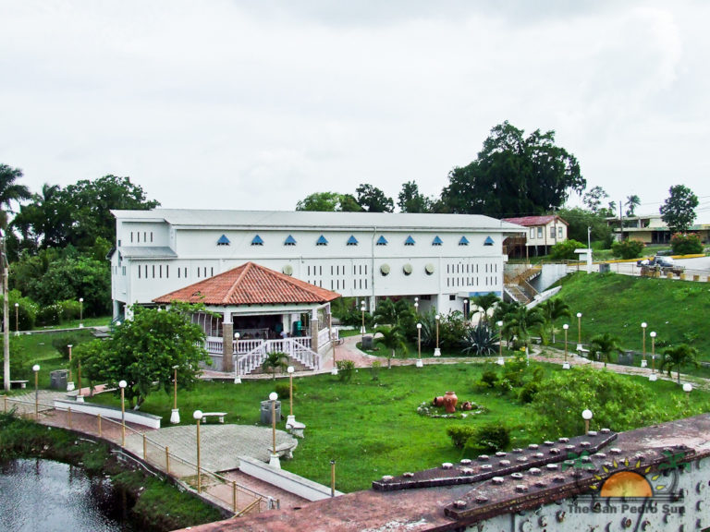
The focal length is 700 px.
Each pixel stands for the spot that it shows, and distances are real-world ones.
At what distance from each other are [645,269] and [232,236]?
23.8 metres

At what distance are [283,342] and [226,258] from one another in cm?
1118

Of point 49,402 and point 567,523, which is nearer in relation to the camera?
point 567,523

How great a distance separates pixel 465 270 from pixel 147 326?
1048 inches

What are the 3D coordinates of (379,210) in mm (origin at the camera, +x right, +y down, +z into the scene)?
(2671, -6099, 76250)

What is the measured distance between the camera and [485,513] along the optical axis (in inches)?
284

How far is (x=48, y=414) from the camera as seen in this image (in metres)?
20.8

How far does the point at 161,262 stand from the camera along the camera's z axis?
117 ft

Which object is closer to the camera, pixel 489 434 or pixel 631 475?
pixel 631 475

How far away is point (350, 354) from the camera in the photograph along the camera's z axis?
3123cm

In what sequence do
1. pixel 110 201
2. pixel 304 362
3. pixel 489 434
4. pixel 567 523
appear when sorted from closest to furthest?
pixel 567 523 → pixel 489 434 → pixel 304 362 → pixel 110 201

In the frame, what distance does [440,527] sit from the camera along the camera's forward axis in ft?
22.7

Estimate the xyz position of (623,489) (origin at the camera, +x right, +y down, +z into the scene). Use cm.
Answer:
(326, 272, 848)

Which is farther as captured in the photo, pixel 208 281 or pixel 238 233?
pixel 238 233

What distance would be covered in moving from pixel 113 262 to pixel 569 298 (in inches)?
1028

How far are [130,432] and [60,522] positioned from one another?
14.0 feet

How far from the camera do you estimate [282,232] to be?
38688 mm

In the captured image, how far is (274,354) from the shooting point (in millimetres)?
24844

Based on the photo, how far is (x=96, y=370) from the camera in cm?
1934

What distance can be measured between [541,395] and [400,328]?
17834 millimetres

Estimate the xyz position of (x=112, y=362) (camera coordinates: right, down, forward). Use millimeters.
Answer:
(-6691, 2664, 19281)

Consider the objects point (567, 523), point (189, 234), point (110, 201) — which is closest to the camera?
point (567, 523)

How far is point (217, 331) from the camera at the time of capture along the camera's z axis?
92.6 feet
